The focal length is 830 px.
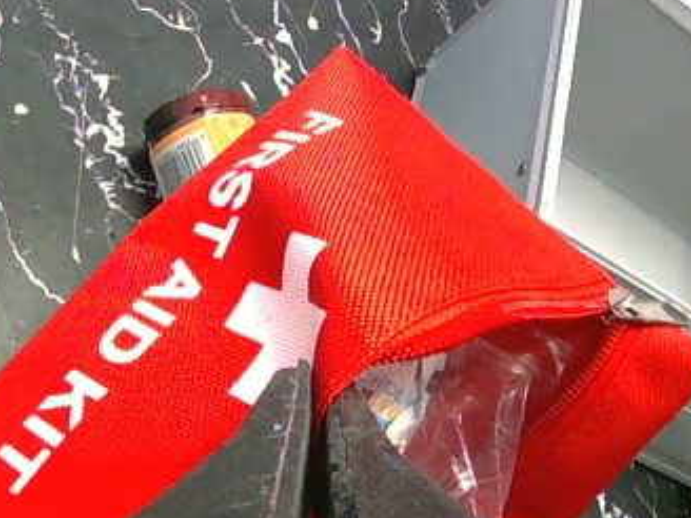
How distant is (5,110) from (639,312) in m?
0.243

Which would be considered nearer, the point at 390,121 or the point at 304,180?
the point at 304,180

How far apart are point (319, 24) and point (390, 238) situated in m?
0.276

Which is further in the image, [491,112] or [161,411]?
[491,112]

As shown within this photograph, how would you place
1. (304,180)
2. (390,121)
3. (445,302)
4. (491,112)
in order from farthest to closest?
1. (491,112)
2. (390,121)
3. (304,180)
4. (445,302)

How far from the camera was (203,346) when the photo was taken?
166 millimetres

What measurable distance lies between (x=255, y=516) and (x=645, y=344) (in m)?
0.123

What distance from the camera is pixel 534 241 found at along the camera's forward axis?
0.562 ft

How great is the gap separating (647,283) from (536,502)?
115 millimetres

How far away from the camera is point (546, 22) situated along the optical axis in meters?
0.330

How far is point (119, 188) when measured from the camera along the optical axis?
326mm

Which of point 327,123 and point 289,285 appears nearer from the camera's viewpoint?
point 289,285

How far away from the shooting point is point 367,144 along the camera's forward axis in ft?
0.623

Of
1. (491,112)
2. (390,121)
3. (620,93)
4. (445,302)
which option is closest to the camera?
(445,302)

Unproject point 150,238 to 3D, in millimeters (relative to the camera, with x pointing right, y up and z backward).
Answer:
(-44, 4, -187)

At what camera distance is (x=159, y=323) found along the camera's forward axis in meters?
0.171

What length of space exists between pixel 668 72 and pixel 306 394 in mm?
333

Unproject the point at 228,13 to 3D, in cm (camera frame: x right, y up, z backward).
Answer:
(-5.4, 11.3, -38.4)

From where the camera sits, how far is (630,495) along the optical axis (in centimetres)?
41.6

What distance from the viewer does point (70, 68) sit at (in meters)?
0.333

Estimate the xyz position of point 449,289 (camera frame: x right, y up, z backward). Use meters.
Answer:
(0.019, -0.006, -0.149)

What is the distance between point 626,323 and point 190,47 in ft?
0.826

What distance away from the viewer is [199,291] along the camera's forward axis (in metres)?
0.173
